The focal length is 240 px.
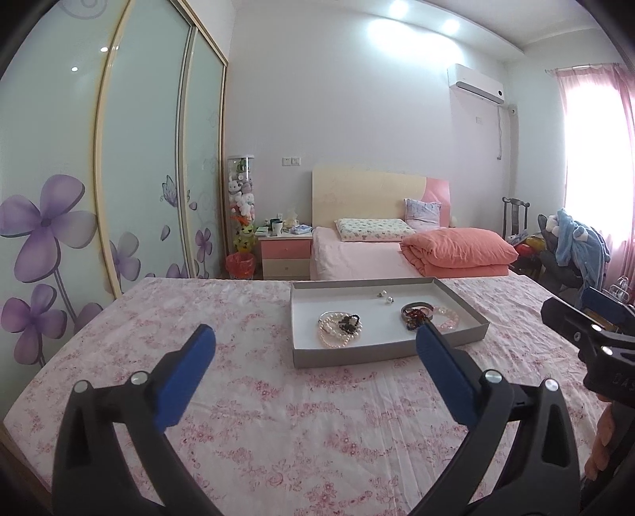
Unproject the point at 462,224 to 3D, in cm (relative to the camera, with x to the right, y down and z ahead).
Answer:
(171.1, -40.7, 248.6)

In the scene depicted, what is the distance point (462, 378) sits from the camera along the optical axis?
6.5 centimetres

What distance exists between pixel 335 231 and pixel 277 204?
63.4cm

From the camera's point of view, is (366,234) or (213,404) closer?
(213,404)

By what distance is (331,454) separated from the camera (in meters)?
0.180

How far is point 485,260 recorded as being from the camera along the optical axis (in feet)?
3.918

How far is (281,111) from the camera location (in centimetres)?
201.3

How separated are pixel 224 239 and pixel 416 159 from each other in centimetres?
213.2

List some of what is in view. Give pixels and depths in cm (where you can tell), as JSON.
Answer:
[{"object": "shallow grey tray", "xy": [359, 355], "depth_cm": 30.1}, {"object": "pink bead bracelet", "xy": [450, 316]}]

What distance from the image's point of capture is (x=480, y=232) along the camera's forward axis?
133.3 centimetres

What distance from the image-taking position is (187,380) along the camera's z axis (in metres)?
0.075

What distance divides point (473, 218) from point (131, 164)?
321.6cm

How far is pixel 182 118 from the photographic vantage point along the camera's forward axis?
1214mm

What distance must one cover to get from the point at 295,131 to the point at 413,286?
207.5 cm

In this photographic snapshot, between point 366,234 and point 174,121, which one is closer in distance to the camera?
point 174,121

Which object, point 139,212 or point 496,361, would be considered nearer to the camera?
point 496,361

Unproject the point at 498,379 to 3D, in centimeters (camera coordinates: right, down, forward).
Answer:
(6.2, 4.1, 5.8)

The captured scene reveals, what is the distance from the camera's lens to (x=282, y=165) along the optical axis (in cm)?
219.1
